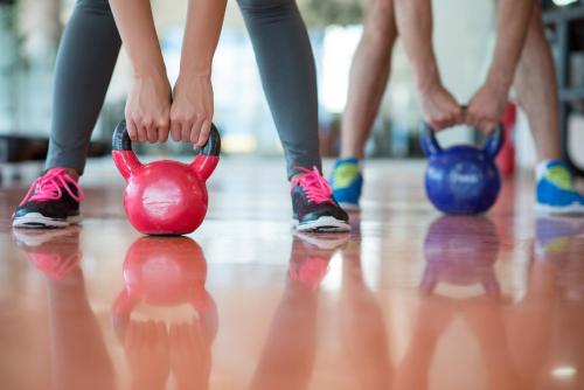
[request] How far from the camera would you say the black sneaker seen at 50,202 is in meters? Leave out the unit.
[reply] 2.08
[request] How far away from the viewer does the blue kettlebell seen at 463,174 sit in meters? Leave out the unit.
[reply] 2.46
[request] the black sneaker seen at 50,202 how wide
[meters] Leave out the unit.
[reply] 0.10
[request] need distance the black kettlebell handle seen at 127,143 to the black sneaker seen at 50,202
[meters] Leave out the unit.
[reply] 0.23
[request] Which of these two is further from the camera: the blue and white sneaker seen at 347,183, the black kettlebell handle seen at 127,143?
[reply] blue and white sneaker
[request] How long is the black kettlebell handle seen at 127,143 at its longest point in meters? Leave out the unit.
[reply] 0.18
